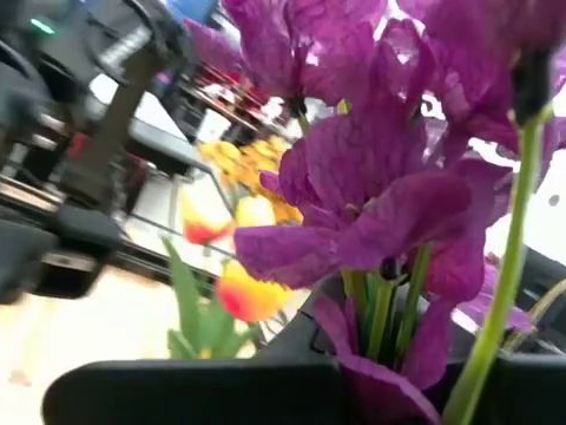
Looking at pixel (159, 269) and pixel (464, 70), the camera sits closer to pixel (464, 70).
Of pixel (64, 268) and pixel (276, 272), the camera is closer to pixel (276, 272).
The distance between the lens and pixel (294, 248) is 9.0 cm.
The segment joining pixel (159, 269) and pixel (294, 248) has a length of 71.2 cm.
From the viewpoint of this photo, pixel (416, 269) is 8.3 cm away.
